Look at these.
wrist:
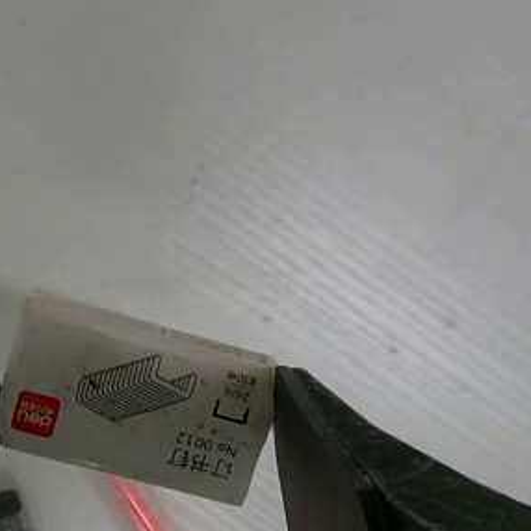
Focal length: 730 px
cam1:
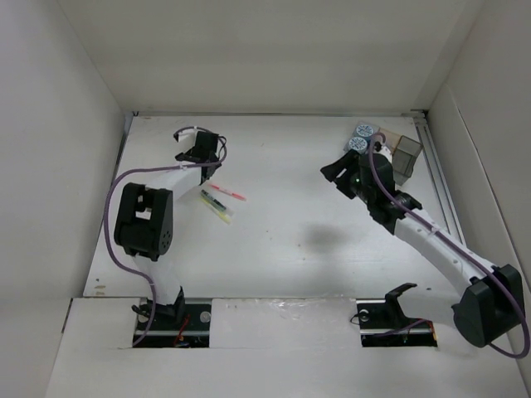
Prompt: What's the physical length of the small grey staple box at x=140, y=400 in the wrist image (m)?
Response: 0.05

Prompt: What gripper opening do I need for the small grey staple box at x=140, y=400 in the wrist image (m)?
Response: 0.03

